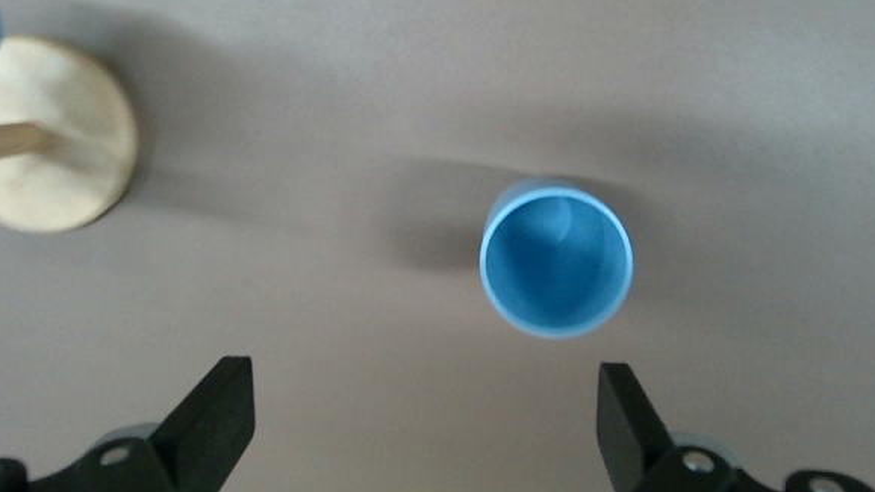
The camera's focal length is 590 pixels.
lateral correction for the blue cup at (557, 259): right 7.4 cm
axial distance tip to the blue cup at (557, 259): 23.2 cm
